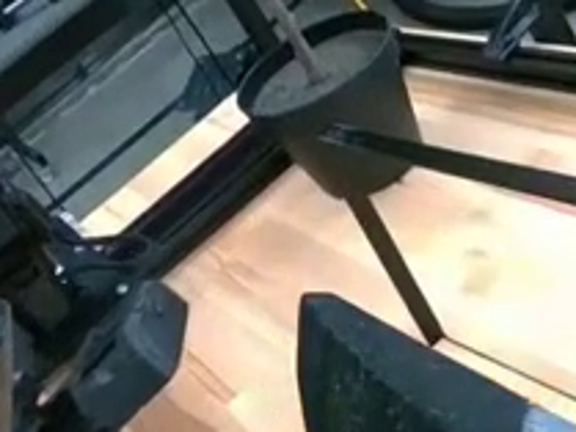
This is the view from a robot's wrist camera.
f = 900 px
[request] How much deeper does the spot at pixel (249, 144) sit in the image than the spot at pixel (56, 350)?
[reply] Something like 0.115 metres.
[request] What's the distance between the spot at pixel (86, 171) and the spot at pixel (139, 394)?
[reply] Somewhere around 2.893 metres.
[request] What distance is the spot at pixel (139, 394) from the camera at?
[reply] The spot at pixel (139, 394) sits about 0.277 metres away.
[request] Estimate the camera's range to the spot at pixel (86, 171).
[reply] 3.086 metres from the camera.
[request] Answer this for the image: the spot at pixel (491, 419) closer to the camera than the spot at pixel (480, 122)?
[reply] yes
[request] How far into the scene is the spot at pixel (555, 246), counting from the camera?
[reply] 0.568 metres from the camera.
